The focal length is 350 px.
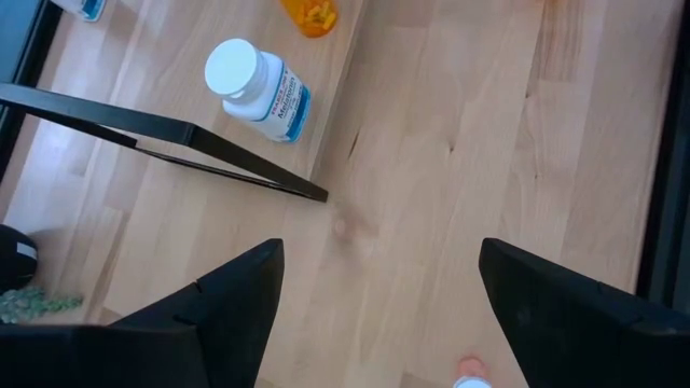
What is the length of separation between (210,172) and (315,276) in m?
0.161

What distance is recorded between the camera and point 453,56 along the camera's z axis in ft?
1.036

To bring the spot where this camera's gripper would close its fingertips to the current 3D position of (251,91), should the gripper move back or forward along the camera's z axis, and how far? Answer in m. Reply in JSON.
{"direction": "forward", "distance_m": 0.117}

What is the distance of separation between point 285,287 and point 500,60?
0.920 ft

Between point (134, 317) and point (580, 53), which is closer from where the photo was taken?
point (134, 317)

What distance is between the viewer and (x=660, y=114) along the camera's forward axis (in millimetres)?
262

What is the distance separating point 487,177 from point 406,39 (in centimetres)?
15.3

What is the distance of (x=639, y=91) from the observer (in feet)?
0.882

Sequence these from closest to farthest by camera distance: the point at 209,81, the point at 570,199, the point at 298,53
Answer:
1. the point at 209,81
2. the point at 570,199
3. the point at 298,53

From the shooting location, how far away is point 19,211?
0.450 metres

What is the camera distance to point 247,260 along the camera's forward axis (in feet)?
0.289

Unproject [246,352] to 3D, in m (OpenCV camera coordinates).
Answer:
(-0.024, 0.036, 0.080)

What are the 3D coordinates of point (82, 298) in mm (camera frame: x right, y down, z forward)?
(-304, 115, 395)

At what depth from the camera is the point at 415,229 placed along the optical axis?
300 millimetres

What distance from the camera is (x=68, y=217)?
0.423m

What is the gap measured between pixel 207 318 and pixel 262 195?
293 mm

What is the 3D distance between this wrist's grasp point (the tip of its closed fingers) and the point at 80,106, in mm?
180

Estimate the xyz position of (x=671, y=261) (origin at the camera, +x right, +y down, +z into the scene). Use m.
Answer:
(0.228, 0.045, 0.243)

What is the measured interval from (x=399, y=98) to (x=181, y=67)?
0.720 ft

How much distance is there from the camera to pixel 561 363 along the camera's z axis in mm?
70

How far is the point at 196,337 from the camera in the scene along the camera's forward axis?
60mm

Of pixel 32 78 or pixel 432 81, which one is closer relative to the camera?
pixel 432 81

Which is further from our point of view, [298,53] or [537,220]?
[298,53]

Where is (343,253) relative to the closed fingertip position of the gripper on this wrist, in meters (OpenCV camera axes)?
(-0.014, 0.032, 0.205)

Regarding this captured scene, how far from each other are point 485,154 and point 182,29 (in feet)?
1.064

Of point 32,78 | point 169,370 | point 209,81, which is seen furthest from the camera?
point 32,78

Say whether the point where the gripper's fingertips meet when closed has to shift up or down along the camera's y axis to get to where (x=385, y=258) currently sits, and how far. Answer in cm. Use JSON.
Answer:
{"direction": "down", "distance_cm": 3.3}
